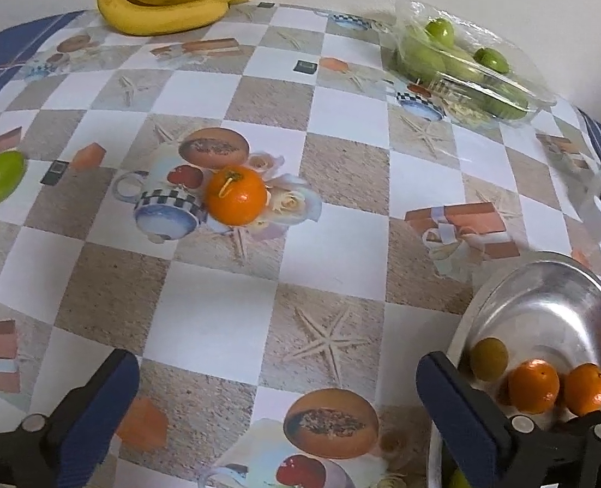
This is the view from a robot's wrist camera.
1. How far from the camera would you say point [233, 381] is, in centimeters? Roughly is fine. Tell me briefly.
Along the camera's viewing axis, point [233, 381] is 17 cm out.
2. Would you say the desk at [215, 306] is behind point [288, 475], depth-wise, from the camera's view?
yes
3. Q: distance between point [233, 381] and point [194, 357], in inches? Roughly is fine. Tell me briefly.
Taking depth into account, point [233, 381] and point [194, 357] are 1 in apart.
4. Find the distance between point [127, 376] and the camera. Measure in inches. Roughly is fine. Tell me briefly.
Point [127, 376] sits 4 in from the camera.
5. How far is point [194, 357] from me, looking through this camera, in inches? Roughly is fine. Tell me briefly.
The distance between the lens and point [194, 357] is 7 in.
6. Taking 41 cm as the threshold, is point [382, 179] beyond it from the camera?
no
